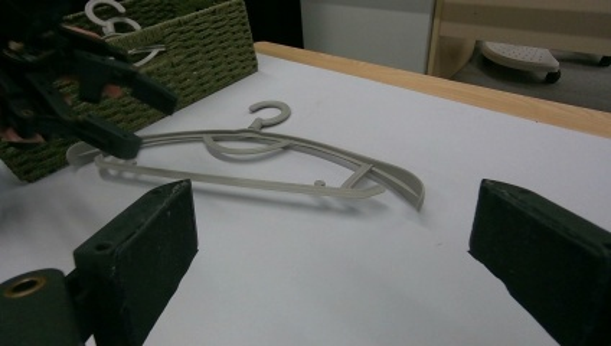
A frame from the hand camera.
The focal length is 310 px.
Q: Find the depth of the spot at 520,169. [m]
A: 0.302
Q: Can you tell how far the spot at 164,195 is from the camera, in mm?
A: 81
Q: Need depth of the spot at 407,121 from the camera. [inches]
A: 15.2
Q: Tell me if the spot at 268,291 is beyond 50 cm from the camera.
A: no
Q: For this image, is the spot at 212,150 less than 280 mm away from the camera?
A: no
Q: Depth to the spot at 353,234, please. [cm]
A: 26.7
